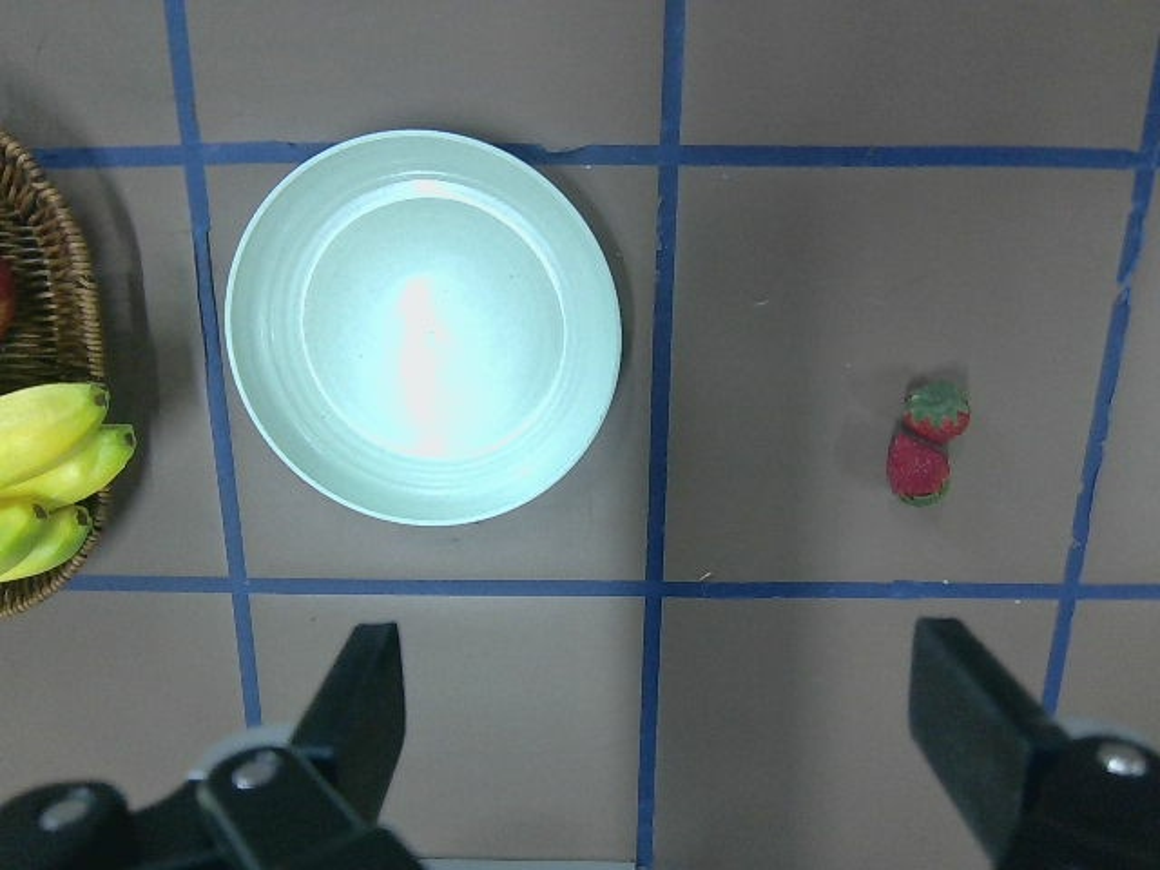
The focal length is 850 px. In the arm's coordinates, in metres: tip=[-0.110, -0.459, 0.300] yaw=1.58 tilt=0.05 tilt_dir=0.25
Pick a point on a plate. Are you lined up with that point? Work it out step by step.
Plate: pixel (425, 312)
Spot straight below the gripper: (622, 362)
Error right in the picture ≈ -0.101 m
Error up in the picture ≈ 0.030 m
Picture right, in the arm's axes = (cos(yaw), sin(yaw)) = (cos(1.58), sin(1.58)) = (-0.009, 1.000)
Picture up, in the arm's axes = (-sin(yaw), cos(yaw)) = (-1.000, -0.009)
Move = error right × picture right + error up × picture up = -0.101 × (-0.009, 1.000) + 0.030 × (-1.000, -0.009) = (-0.029, -0.101) m
New position = tip + move = (-0.110, -0.459) + (-0.029, -0.101) = (-0.139, -0.560) m
Length of the move = √((-0.029)² + (-0.101)²) = 0.105 m
Lined up (within 0.02 m)? 0.105 ≥ 0.02, so no
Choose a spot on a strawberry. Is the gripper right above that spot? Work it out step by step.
Strawberry: pixel (936, 415)
Spot straight below the gripper: (622, 362)
Error right in the picture ≈ 0.160 m
Error up in the picture ≈ -0.025 m
Picture right, in the arm's axes = (cos(yaw), sin(yaw)) = (cos(1.58), sin(1.58)) = (-0.009, 1.000)
Picture up, in the arm's axes = (-sin(yaw), cos(yaw)) = (-1.000, -0.009)
Move = error right × picture right + error up × picture up = 0.160 × (-0.009, 1.000) + (-0.025) × (-1.000, -0.009) = (0.024, 0.160) m
New position = tip + move = (-0.110, -0.459) + (0.024, 0.160) = (-0.086, -0.299) m
Length of the move = √(0.024² + 0.160²) = 0.162 m
Lined up (within 0.02 m)? 0.162 ≥ 0.02, so no
